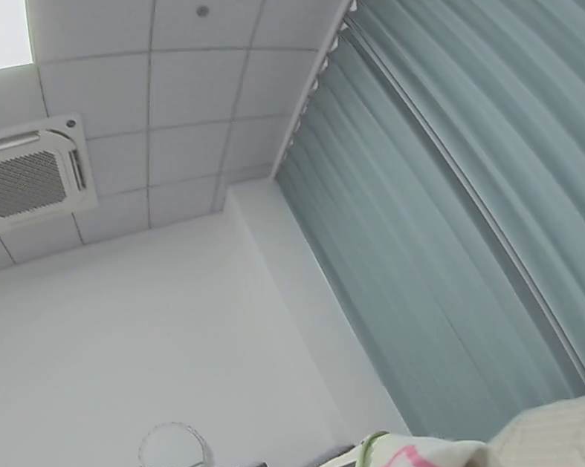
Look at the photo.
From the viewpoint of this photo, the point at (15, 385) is 254 cm away.
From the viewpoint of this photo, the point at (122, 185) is 290 cm away.
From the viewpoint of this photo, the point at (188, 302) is 326 cm away.
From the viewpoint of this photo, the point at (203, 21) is 204 cm away.
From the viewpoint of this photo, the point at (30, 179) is 235 cm away.
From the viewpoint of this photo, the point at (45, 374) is 265 cm away.
